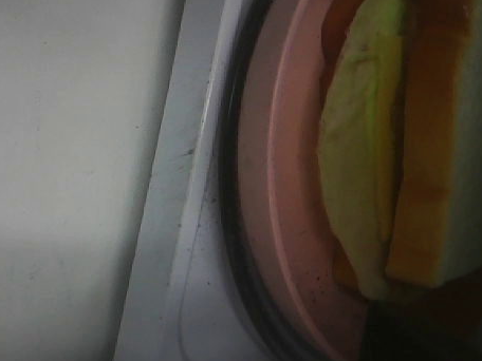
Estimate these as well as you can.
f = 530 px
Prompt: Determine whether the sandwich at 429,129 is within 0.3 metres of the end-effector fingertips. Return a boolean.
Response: True

